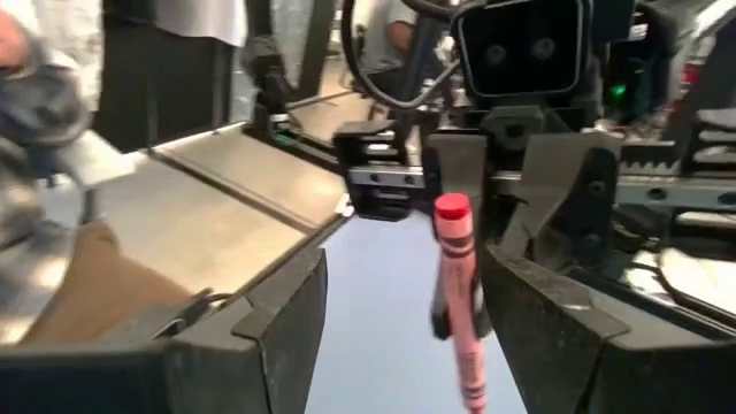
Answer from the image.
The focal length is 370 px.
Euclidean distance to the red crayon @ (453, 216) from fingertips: 28 mm.
